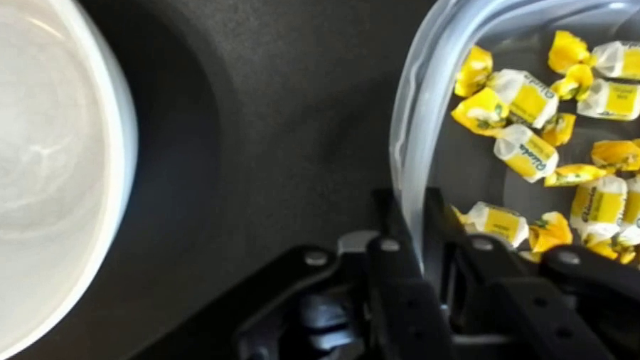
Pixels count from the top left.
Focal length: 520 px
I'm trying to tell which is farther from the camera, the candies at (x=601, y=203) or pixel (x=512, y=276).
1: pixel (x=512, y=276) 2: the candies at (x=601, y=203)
2
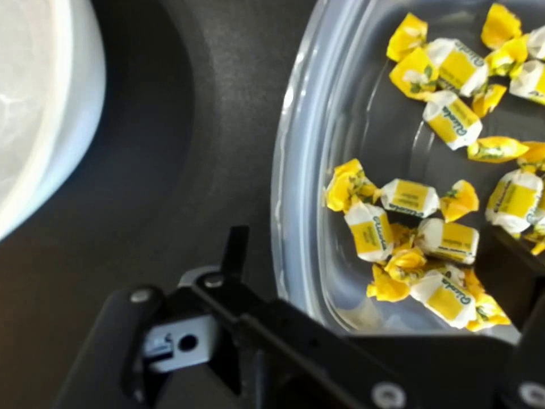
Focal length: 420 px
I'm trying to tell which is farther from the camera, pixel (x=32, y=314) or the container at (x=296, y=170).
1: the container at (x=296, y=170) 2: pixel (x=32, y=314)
2
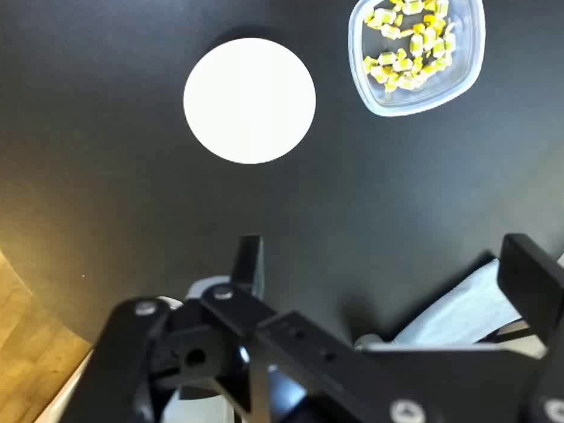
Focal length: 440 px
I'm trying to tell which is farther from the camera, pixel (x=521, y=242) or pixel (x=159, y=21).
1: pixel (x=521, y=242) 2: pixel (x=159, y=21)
2
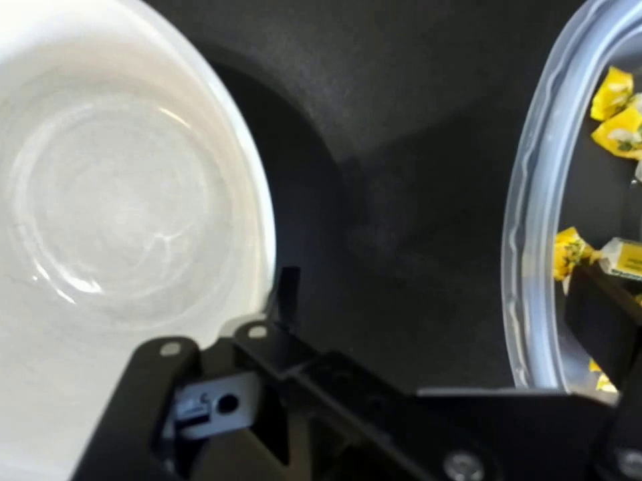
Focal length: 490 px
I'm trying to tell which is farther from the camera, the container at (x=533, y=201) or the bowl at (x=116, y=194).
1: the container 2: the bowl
2
